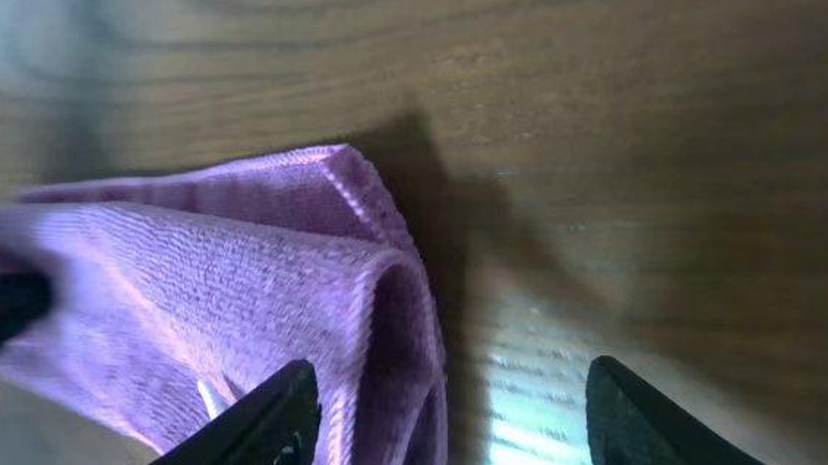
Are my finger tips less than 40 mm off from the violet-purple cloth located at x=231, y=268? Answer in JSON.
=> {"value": false}
